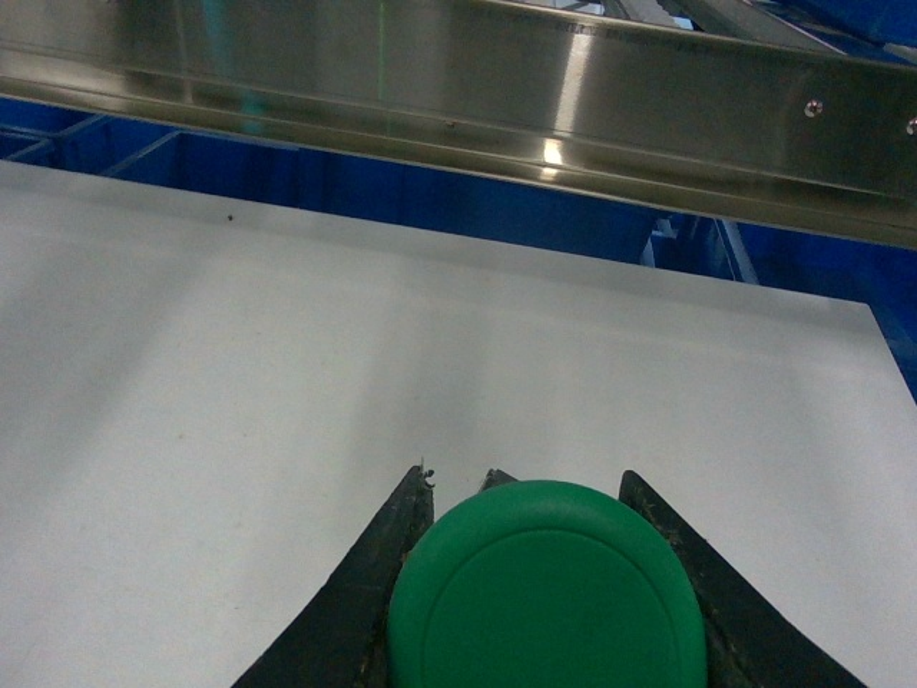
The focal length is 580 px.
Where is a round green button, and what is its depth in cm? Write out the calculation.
Location: (539, 584)
Edge pixels: (396, 584), (689, 584)
Size in the image = 689 - 396 = 293 px
True size: about 3.6 cm
Distance from the camera = focal length * true size / size in the image = 580 * 3.6 / 293 = 7.1 cm
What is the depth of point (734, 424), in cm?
35.8
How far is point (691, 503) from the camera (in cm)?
31.8
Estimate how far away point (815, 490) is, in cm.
33.3
